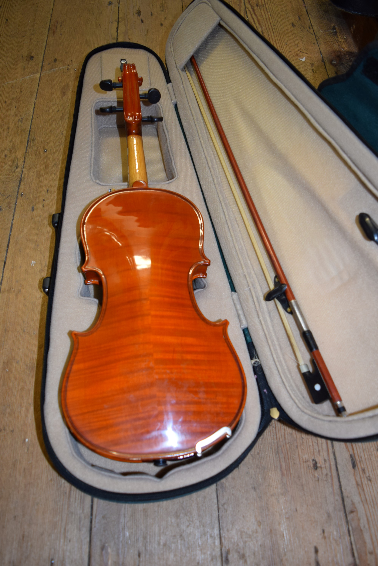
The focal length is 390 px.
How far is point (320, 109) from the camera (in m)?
0.531
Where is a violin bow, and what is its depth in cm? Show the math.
Location: (281, 279)
Edge pixels: (191, 59), (341, 415)
Apparent size = sqrt((341 - 191)^2 + (415 - 59)^2) = 386 px
True size ≈ 55.2 cm
Distance = focal length * true size / apparent size = 390 * 55.2 / 386 = 55.8 cm
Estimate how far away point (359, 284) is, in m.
0.507
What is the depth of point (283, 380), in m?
0.535
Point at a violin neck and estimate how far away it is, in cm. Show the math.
Location: (133, 125)
Edge pixels: (128, 63), (137, 185)
Apparent size = sqrt((137 - 128)^2 + (185 - 63)^2) = 122 px
True size ≈ 20.5 cm
Distance = focal length * true size / apparent size = 390 * 20.5 / 122 = 65.5 cm
